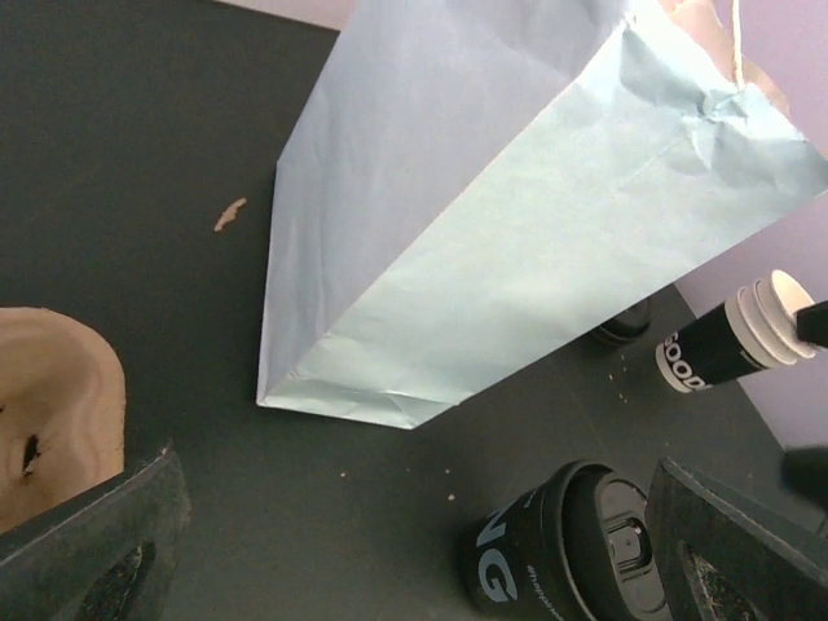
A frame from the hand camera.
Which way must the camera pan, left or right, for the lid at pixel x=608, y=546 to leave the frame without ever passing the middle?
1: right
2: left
2
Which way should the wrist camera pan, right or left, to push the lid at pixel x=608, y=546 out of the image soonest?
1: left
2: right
1
